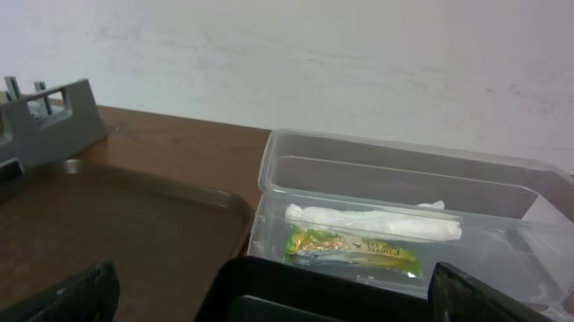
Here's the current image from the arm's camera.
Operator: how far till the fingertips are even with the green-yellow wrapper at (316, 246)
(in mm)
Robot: 190 mm.
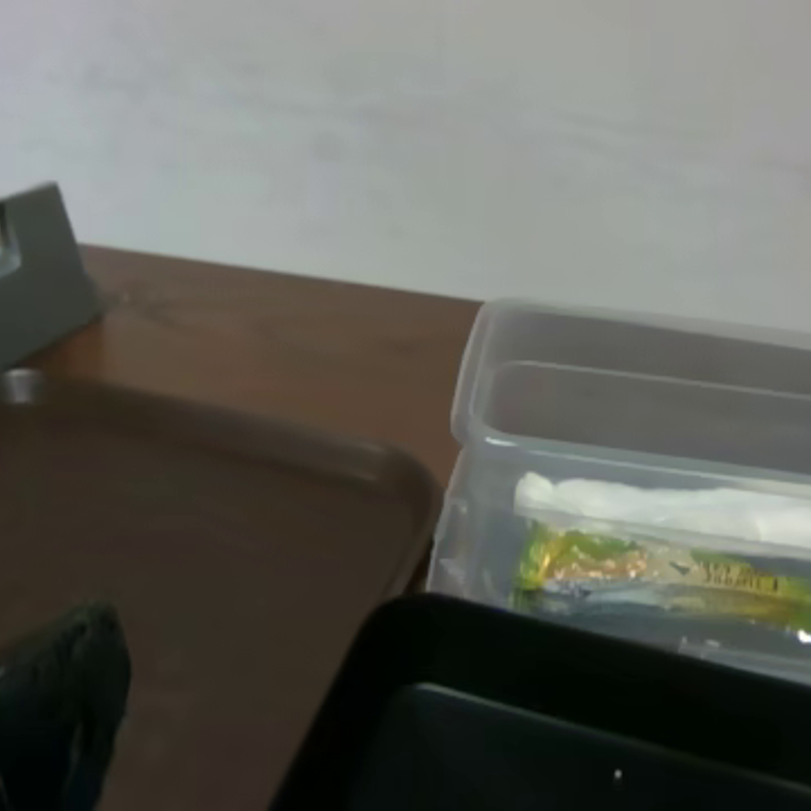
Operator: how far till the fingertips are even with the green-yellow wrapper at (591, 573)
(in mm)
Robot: 190 mm.
